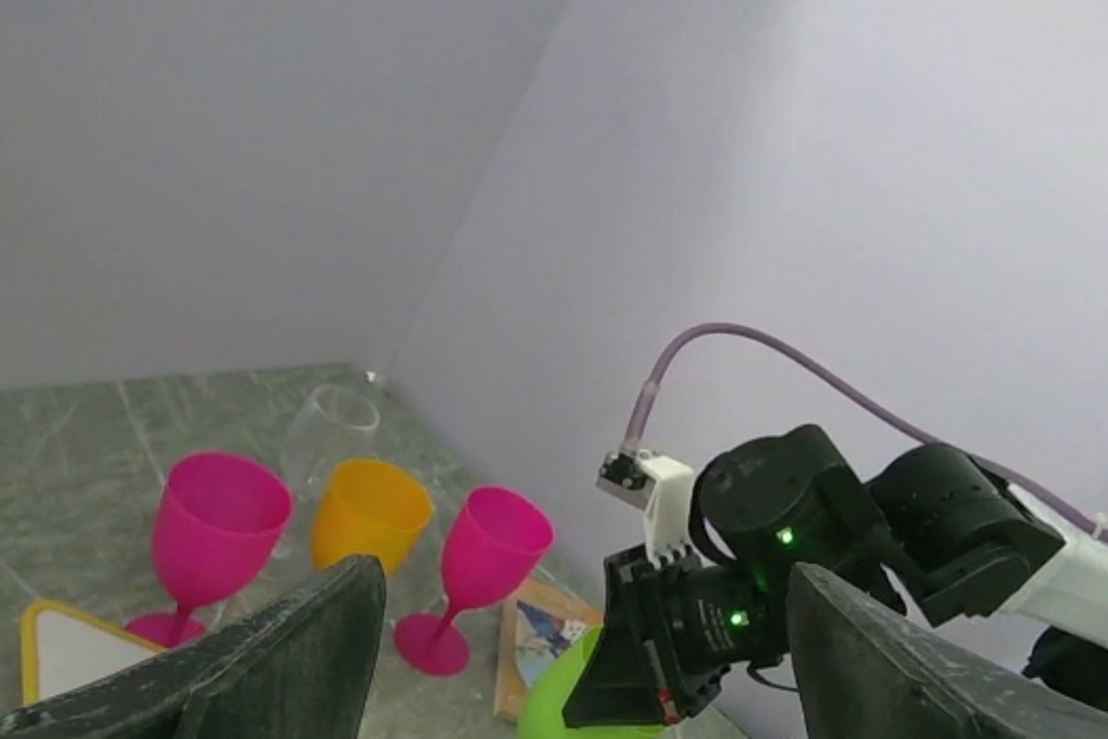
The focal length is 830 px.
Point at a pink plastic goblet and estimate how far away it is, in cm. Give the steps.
Position in the image: (501, 533)
Opposite edges: (410, 661), (524, 499)
Size in pixels = sqrt((524 - 410)^2 + (661 - 499)^2) = 198 px
Physical size: about 18.4 cm
Depth = focal length * physical size / size in pixels = 830 * 18.4 / 198 = 77.1 cm
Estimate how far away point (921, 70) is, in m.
0.77
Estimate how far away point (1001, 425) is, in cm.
78.5
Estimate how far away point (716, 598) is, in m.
0.45
